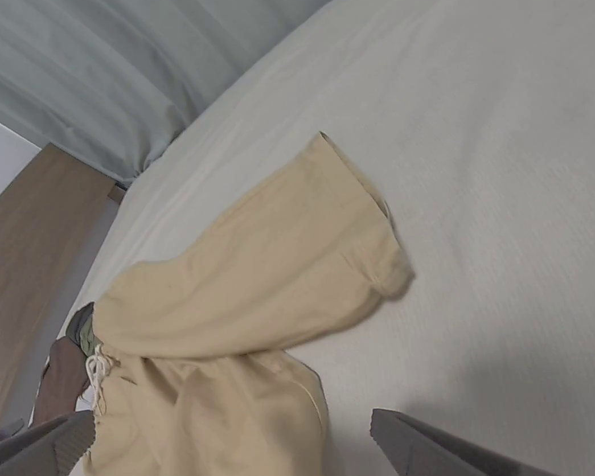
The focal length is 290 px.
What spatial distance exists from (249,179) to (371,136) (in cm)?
18.9

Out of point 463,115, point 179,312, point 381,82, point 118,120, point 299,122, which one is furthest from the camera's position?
point 118,120

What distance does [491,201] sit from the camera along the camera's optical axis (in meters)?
0.17

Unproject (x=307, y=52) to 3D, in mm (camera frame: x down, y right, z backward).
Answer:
(-407, 37, -608)

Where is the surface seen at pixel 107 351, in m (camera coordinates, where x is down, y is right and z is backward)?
(0.170, -0.281, -0.364)

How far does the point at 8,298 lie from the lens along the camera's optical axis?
0.67 metres

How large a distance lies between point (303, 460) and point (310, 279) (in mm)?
104

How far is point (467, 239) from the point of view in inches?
6.59

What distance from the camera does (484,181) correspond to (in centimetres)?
17.9

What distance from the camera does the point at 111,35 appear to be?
0.84m

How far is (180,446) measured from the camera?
183 millimetres

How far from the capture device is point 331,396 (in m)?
0.17

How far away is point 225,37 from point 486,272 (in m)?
1.12

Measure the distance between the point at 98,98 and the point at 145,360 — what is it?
1.22 m

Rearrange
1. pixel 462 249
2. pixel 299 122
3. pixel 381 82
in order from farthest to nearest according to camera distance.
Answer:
pixel 299 122, pixel 381 82, pixel 462 249

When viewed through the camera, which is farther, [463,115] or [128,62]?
[128,62]

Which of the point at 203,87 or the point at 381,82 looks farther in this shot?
the point at 203,87

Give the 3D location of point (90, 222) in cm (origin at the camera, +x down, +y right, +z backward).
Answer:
(-8.5, -88.0, -107.0)

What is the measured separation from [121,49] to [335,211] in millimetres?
1146

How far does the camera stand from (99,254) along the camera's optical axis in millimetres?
921

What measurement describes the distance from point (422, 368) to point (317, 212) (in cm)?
14.5

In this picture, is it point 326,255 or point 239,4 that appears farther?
point 239,4

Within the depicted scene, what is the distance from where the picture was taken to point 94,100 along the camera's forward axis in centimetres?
99.8
